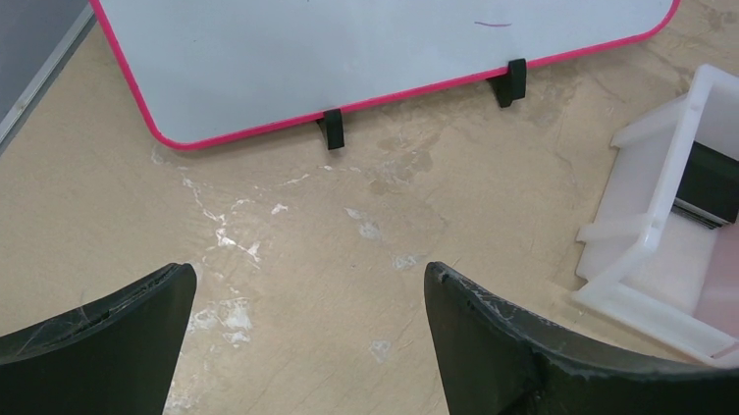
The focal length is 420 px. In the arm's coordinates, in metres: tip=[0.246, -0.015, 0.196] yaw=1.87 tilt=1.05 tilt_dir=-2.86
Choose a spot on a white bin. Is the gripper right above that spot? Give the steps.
White bin: pixel (667, 275)
Going straight down, the gripper lands at: (307, 285)
Gap right in the image ≈ 0.290 m
Gap up in the image ≈ 0.009 m
Image right, in the arm's axes = (cos(yaw), sin(yaw)) = (cos(1.87), sin(1.87)) = (-0.295, 0.956)
Image up, in the arm's axes = (-sin(yaw), cos(yaw)) = (-0.956, -0.295)
Move = gap right × image right + gap up × image up = 0.290 × (-0.295, 0.956) + 0.009 × (-0.956, -0.295) = (-0.094, 0.275) m
Goal = tip + move = (0.246, -0.015) + (-0.094, 0.275) = (0.152, 0.260) m
Length of the move = √((-0.094)² + 0.275²) = 0.291 m
Lined up (within 0.02 m)? 0.291 ≥ 0.02, so no
